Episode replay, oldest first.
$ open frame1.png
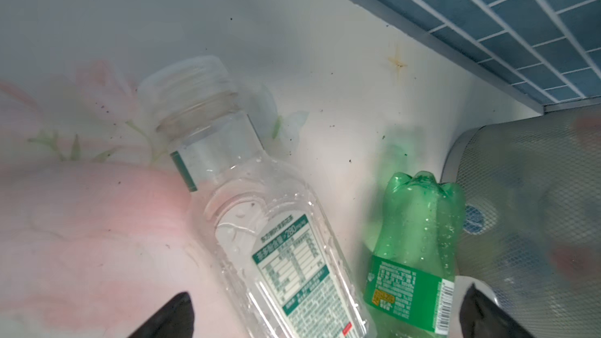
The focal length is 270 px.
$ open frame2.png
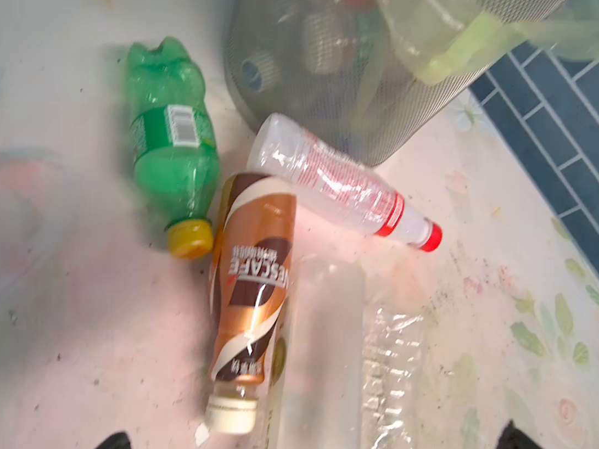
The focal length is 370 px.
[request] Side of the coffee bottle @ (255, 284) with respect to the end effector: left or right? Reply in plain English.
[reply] For the coffee bottle @ (255, 284), it's left.
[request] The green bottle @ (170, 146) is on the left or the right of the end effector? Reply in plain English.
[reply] That's left.
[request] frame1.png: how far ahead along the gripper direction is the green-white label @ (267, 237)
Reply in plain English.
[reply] Estimated 2.8 centimetres.
